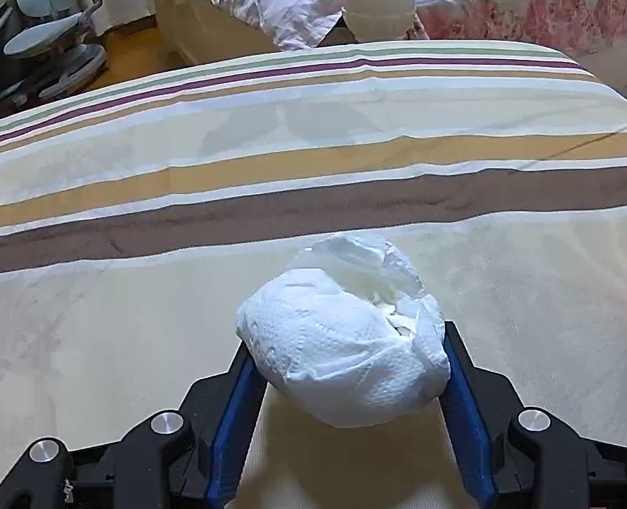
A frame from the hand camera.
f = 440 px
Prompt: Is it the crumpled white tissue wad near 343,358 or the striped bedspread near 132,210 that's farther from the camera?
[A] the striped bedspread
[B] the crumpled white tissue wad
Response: A

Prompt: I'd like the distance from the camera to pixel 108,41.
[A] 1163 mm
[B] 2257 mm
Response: B

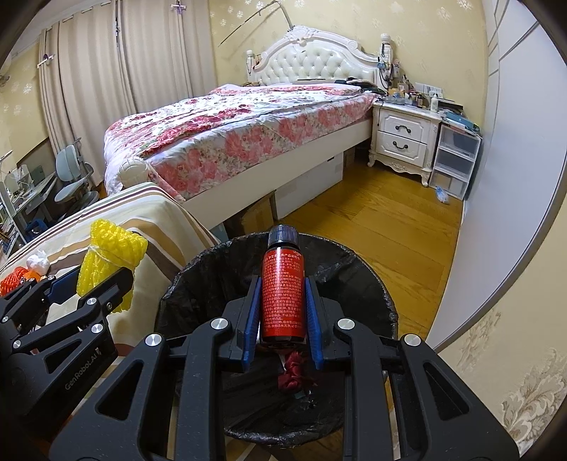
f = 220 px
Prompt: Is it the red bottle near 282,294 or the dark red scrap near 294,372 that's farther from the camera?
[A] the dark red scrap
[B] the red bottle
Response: A

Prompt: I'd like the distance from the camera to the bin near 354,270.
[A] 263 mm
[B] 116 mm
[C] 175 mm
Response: A

